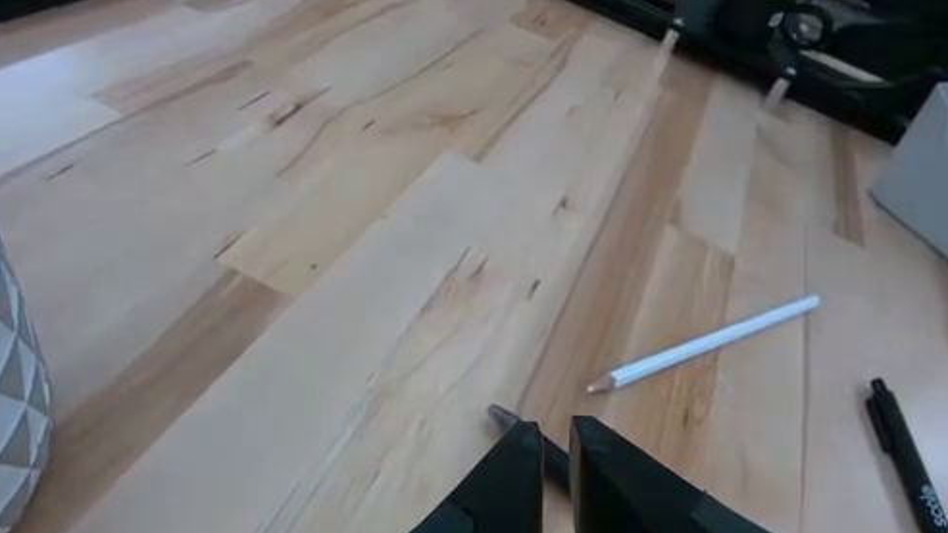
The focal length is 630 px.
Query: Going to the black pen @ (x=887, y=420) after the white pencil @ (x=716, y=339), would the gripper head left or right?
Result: right
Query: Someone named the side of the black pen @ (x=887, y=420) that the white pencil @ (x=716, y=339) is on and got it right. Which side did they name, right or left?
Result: left
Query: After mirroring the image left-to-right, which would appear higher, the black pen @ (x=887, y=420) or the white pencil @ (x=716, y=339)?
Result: the white pencil
